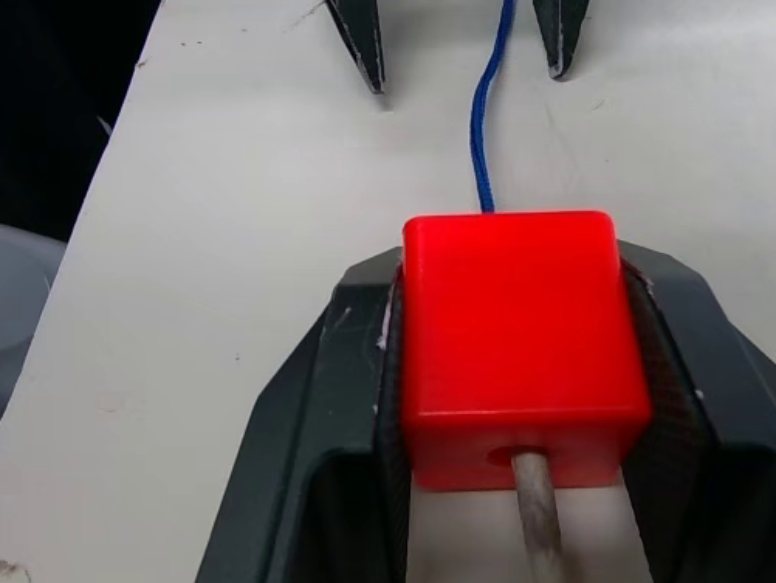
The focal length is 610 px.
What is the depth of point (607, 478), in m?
0.08
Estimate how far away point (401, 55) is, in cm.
13.9
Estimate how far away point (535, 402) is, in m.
0.07
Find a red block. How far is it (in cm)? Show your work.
Position in the image: (521, 357)
Opposite edges: (402, 354), (636, 347)
Apparent span = √((636 − 402)² + (354 − 347)²) = 234 px
True span ≈ 2.8 cm
Distance from the camera = focal length × true span ÷ apparent span = 610 × 2.8 ÷ 234 = 7.3 cm
